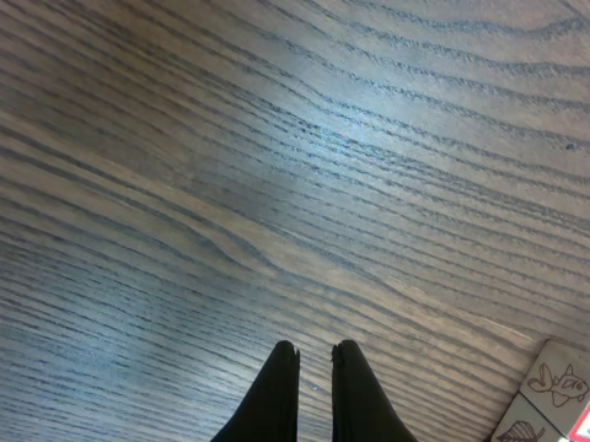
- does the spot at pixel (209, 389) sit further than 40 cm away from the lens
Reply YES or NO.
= NO
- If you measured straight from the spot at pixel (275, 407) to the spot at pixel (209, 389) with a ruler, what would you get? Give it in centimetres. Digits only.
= 11.2
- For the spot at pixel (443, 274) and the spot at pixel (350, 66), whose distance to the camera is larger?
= spot at pixel (443, 274)
